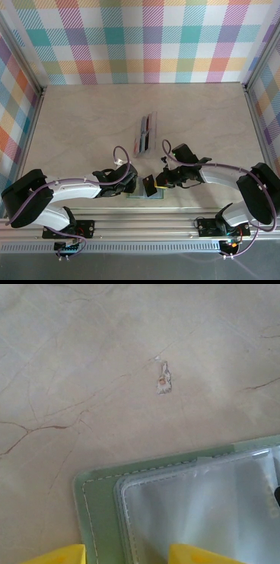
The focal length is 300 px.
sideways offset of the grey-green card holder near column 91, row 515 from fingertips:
1.2 cm to the left
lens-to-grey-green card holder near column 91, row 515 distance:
9.7 cm
